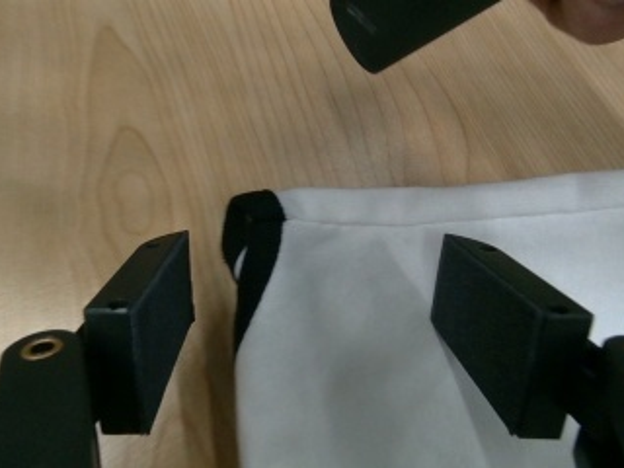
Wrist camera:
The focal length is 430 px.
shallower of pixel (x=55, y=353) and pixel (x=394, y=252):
pixel (x=55, y=353)
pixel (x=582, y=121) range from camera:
7.7 in
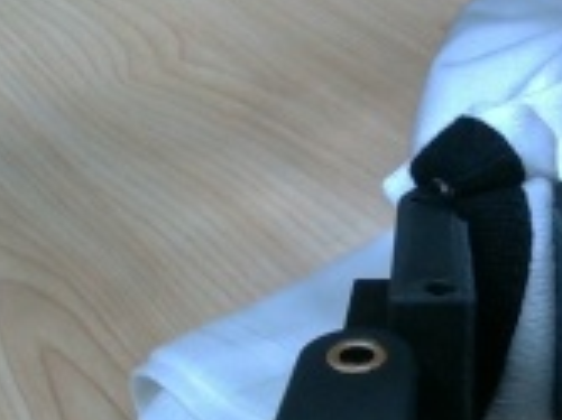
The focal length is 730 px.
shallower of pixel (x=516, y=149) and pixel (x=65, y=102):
pixel (x=516, y=149)
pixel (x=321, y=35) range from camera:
14.4 in
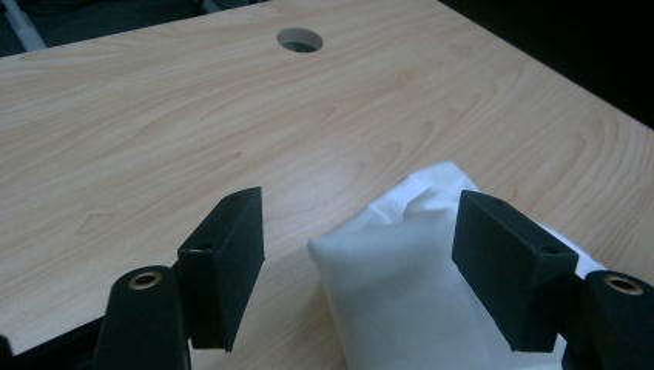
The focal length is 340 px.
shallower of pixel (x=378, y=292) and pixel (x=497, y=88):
pixel (x=378, y=292)
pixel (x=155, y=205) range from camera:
8.5 in
